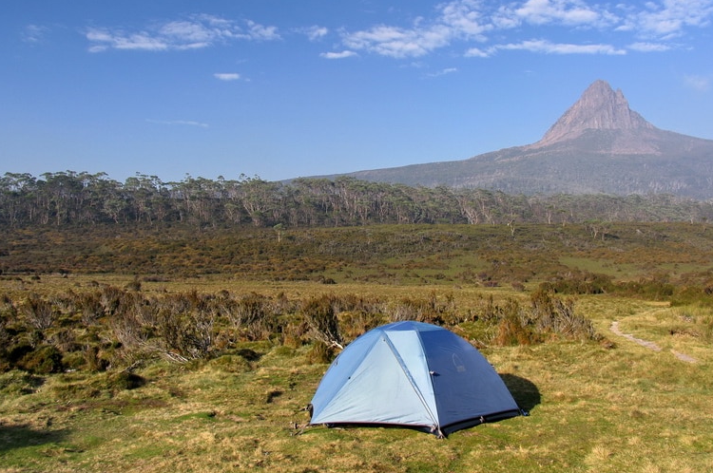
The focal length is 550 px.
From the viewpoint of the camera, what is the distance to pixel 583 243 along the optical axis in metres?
75.6

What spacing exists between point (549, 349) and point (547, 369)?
238cm

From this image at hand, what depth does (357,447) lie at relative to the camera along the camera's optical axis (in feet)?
23.4

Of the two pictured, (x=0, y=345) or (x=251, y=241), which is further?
(x=251, y=241)

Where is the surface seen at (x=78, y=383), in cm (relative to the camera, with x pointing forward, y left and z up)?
(1116, 567, -300)

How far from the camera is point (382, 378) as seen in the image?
8425 millimetres

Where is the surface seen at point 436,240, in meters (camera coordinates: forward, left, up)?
(75.25, -11.08, -0.60)

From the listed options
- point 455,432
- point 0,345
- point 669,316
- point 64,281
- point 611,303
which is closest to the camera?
point 455,432

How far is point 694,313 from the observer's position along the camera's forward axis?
17497 millimetres

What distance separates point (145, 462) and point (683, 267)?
58195 mm

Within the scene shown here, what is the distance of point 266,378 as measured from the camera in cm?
1196

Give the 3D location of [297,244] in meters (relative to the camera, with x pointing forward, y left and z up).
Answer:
(73.19, 7.96, -1.09)

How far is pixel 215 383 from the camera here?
37.9 ft

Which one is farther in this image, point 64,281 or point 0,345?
point 64,281

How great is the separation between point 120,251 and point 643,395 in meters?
66.6

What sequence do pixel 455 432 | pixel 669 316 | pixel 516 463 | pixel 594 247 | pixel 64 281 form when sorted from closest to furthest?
pixel 516 463 → pixel 455 432 → pixel 669 316 → pixel 64 281 → pixel 594 247

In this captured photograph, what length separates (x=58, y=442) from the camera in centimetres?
774

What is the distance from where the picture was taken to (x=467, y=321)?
21.2 m

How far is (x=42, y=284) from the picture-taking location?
39.6 m

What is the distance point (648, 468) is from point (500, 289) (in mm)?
37154

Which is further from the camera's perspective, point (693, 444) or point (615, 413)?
point (615, 413)

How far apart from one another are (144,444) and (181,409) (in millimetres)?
1988

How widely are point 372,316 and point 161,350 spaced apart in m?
9.11
